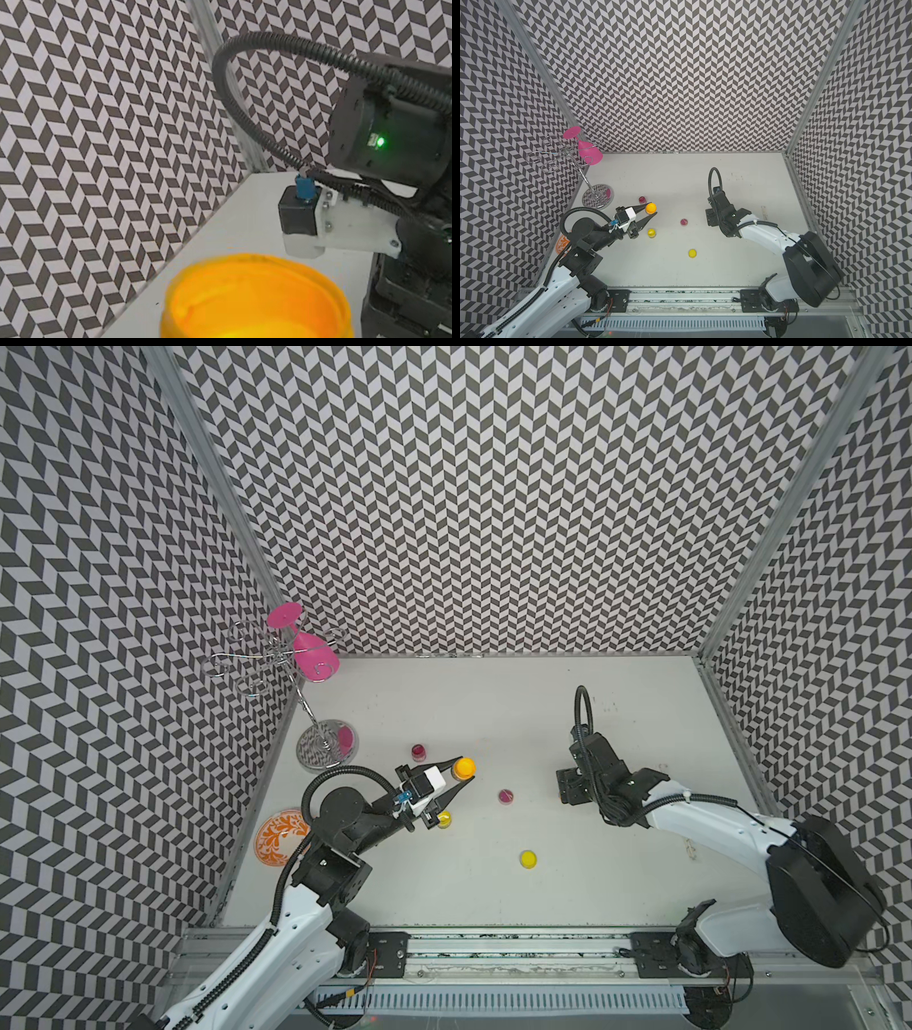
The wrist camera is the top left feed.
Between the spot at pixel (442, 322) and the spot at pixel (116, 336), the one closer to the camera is the spot at pixel (442, 322).
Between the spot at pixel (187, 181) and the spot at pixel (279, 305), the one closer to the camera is the spot at pixel (279, 305).
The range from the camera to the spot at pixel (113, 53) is 71.4 centimeters.
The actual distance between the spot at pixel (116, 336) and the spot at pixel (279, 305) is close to 61.5 centimeters.
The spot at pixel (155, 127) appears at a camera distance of 77.9 centimeters.
